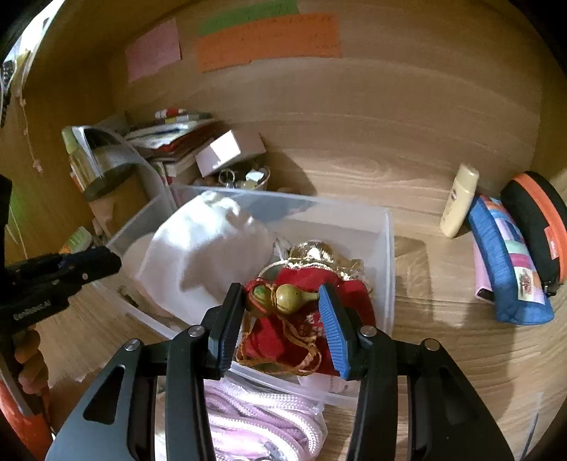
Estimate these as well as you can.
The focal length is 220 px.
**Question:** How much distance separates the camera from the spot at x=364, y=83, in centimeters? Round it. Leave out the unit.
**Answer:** 20

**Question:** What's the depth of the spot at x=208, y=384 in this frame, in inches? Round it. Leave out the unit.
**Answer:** 5

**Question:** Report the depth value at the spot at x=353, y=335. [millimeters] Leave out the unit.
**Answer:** 71

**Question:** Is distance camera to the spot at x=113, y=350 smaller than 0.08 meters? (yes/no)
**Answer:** No.

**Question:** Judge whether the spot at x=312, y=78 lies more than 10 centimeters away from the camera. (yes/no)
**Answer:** Yes.

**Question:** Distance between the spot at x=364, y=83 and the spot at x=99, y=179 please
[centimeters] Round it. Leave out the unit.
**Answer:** 38

